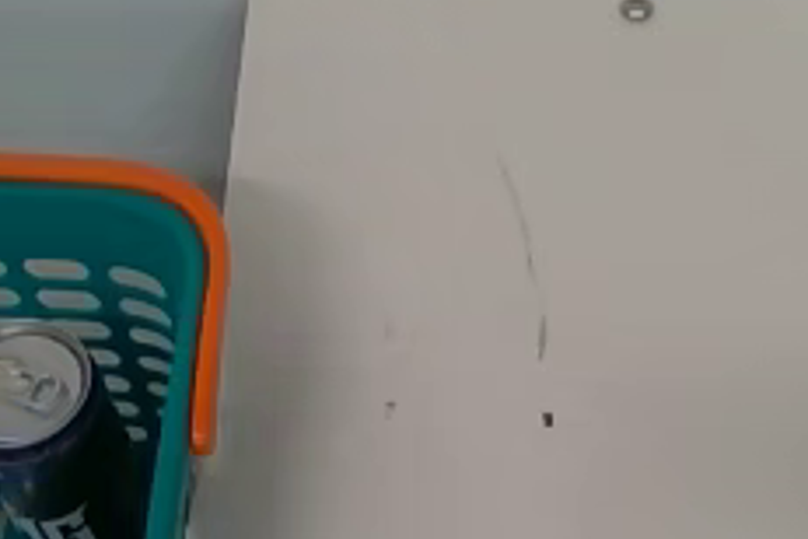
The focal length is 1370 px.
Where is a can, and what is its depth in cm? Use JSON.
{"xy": [33, 421], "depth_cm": 48.8}
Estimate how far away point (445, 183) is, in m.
0.550
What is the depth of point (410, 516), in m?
0.484
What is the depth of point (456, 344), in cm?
51.6
